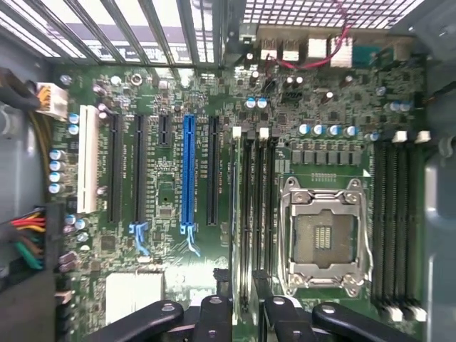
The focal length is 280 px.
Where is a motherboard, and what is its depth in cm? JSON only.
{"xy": [244, 169], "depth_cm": 24.1}
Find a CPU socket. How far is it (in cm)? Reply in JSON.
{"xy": [323, 251], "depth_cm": 24.1}
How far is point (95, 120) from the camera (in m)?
0.23
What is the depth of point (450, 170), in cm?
22.6
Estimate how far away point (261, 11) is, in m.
0.19
